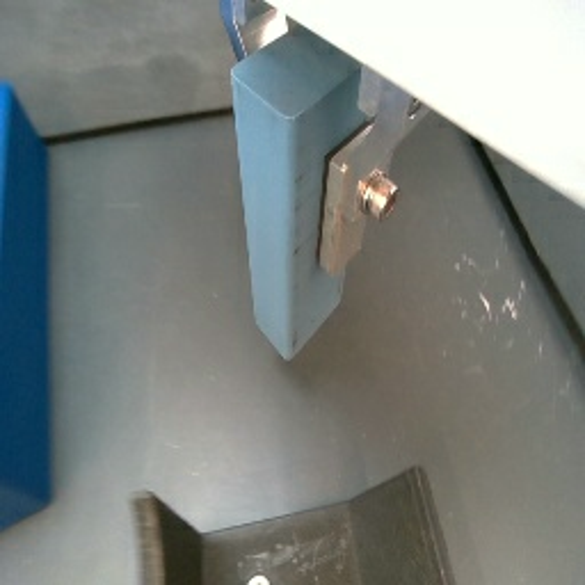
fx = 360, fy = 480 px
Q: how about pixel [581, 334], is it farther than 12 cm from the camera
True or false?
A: true
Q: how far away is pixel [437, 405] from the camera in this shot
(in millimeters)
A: 198 mm
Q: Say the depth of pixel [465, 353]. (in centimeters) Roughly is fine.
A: 21 cm
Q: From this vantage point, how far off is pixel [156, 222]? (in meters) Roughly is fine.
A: 0.26 m
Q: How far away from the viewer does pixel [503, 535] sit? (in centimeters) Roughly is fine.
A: 17 cm
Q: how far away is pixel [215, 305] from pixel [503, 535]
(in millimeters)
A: 181 mm
